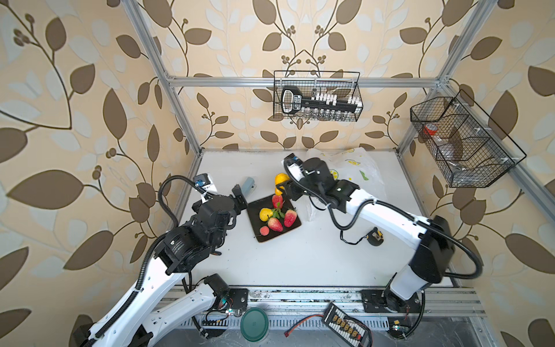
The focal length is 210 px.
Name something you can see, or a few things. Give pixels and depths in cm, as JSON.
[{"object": "pink fake peach", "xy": [264, 230], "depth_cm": 88.6}, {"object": "red cap plastic bottle", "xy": [443, 147], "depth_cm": 71.3}, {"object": "black connector board", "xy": [342, 324], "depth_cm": 69.5}, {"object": "green round lid", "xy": [254, 324], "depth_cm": 62.5}, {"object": "red black cable", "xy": [300, 321], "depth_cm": 71.6}, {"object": "black tool set in basket", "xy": [292, 102], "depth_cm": 86.1}]
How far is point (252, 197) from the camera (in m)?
1.032
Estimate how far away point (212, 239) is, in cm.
47.0
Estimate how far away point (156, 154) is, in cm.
91.2
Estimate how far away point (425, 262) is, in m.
0.448
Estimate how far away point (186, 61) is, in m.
0.887
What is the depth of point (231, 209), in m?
0.455
